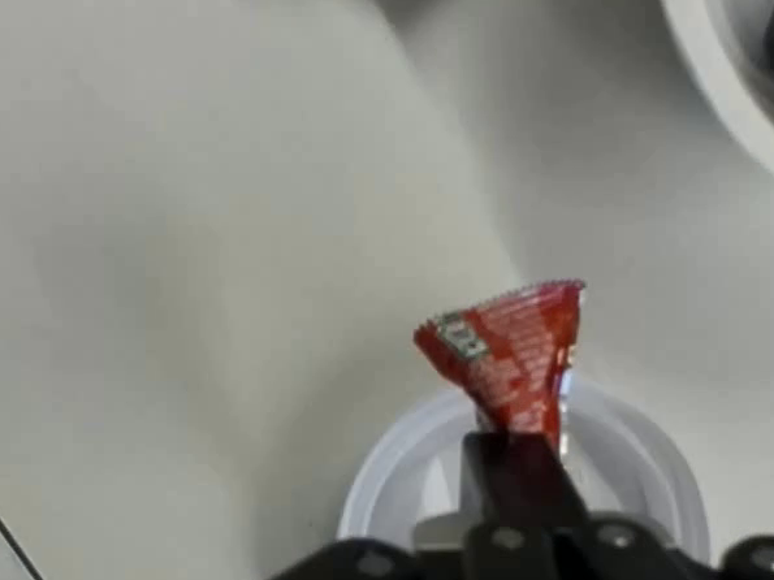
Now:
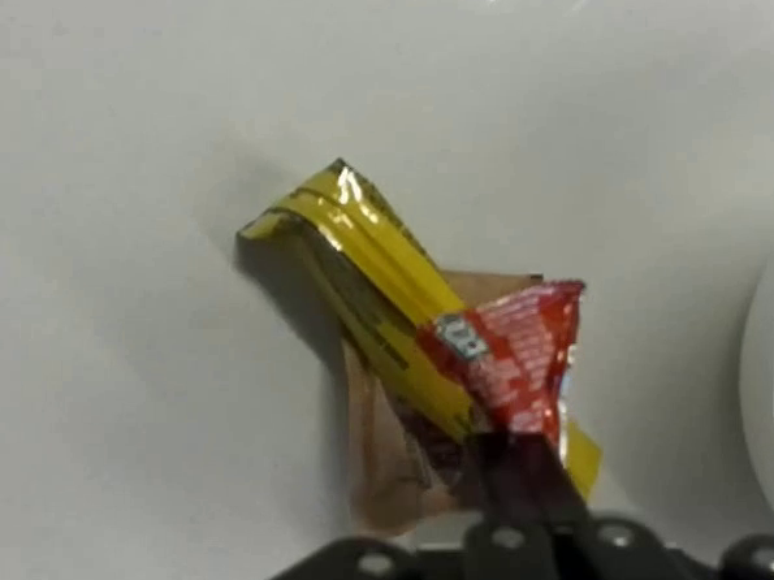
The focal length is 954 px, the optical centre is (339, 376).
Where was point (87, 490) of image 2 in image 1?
out of view
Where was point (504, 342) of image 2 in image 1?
moved
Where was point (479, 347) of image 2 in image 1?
moved
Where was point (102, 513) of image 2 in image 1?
out of view
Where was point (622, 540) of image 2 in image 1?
on the gripper
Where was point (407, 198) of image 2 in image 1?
out of view
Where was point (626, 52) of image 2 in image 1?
out of view
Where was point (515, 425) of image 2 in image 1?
on the gripper
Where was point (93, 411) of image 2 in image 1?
out of view
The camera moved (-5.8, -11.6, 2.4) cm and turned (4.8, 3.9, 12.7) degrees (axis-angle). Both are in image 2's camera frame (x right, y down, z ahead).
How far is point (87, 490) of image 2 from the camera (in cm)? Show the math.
In image 1: out of view, so can't triangulate
Estimated depth ≈ 19.7 cm
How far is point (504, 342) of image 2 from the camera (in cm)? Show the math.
In image 1: it moved, so can't triangulate
Estimated depth ≈ 17.2 cm
